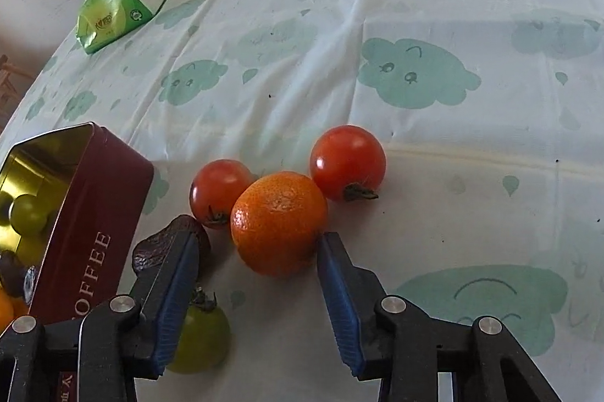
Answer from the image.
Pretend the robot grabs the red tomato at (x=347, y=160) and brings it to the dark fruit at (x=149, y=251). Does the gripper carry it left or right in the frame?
Left
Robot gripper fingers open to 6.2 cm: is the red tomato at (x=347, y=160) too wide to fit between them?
No
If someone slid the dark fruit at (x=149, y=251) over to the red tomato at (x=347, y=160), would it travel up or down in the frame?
Up
